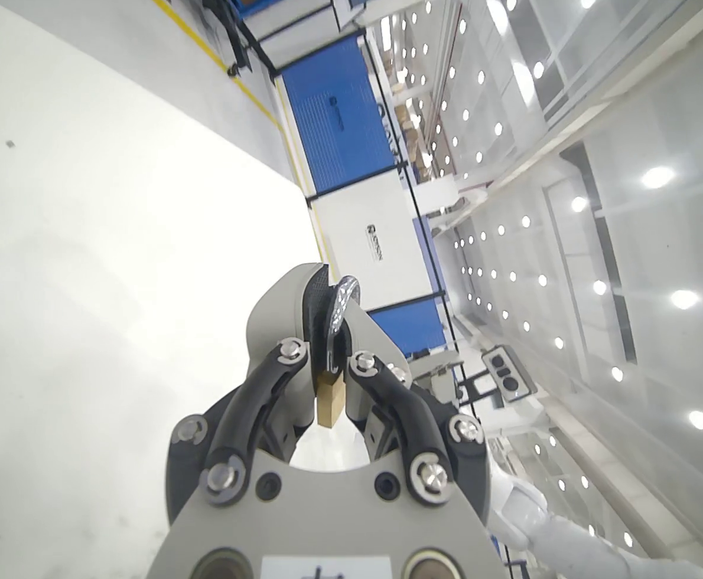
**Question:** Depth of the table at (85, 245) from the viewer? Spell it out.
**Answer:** seventeen centimetres

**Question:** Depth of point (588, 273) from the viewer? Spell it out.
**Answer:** four hundred eighty centimetres

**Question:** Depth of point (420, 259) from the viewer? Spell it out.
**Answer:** three hundred seventeen centimetres

